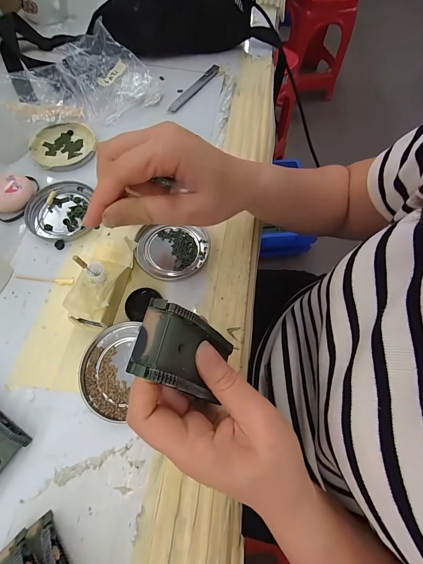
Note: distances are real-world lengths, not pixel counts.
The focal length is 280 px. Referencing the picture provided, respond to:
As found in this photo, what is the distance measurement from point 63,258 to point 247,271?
19.4 centimetres

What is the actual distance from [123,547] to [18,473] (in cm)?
9.4

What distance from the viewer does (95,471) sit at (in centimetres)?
22.6

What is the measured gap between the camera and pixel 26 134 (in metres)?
0.34

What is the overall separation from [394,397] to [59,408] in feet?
0.81

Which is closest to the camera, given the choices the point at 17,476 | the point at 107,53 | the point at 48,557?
the point at 48,557

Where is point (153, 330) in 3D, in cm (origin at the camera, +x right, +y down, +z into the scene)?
(-3.4, 2.6, 16.3)

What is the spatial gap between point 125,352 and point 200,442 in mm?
119

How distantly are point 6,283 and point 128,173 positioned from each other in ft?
0.65

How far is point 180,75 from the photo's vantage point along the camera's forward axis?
1.403ft

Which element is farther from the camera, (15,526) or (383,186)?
(383,186)

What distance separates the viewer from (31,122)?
33.6 cm

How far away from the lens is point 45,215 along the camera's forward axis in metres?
0.31

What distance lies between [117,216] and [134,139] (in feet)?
0.17

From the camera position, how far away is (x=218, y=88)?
1.368ft

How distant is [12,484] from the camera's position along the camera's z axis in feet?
0.72

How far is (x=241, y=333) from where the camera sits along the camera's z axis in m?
0.27

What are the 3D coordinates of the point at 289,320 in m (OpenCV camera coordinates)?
(0.097, 0.046, 0.366)

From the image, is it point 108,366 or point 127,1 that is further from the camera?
point 127,1

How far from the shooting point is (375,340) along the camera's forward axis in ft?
0.68

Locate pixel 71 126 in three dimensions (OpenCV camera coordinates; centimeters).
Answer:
(-18.9, -21.1, 35.3)

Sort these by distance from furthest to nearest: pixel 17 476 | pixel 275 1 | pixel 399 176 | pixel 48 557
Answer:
pixel 275 1
pixel 399 176
pixel 17 476
pixel 48 557

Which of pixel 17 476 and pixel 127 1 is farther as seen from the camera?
pixel 127 1
